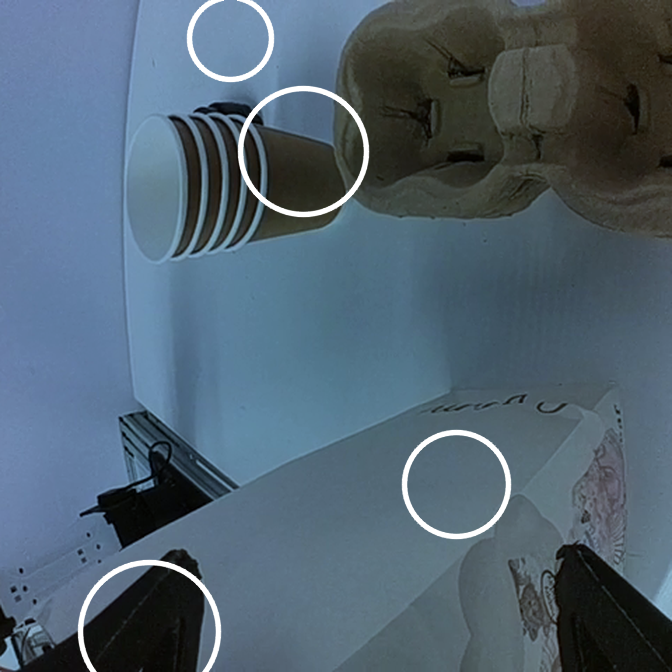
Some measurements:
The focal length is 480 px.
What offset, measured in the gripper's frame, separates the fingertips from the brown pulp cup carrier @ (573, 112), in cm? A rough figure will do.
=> 7cm right, 9cm up and 11cm forward to reach the brown pulp cup carrier @ (573, 112).
